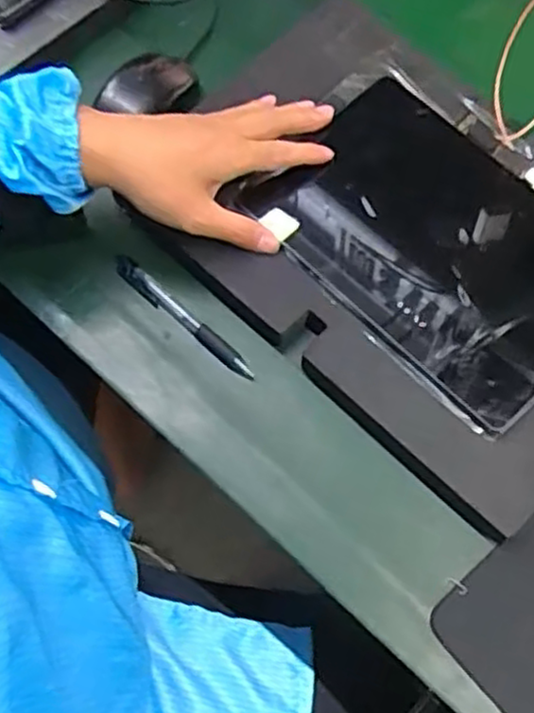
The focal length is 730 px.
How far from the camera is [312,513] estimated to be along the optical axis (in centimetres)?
48.6

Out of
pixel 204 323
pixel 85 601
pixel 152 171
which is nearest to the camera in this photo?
pixel 85 601

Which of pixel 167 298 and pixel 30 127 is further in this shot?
pixel 167 298

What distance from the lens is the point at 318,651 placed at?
633 millimetres

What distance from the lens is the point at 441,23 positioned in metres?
0.712

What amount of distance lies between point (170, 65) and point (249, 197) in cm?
14.9

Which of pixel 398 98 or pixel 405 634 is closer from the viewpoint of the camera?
pixel 405 634

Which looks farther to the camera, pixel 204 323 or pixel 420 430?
pixel 204 323

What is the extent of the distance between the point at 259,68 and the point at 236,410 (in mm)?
291

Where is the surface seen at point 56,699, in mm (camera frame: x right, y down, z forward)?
(-120, 194, 404)

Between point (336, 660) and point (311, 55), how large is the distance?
511 millimetres

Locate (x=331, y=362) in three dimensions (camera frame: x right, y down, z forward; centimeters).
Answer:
(4.4, 0.4, 49.9)

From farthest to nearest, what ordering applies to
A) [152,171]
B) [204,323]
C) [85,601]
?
1. [204,323]
2. [152,171]
3. [85,601]

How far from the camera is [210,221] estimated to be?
0.505 m

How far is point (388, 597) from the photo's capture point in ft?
1.523

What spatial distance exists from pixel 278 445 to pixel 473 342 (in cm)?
52.8

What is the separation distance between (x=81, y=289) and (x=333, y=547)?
0.853ft

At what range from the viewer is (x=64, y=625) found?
0.417m

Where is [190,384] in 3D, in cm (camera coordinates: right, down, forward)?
(-5.4, 2.0, 51.9)

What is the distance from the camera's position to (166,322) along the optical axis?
0.535 meters

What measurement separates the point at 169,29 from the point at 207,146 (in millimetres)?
197

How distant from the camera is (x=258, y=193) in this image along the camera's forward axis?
542mm

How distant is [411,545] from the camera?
478mm
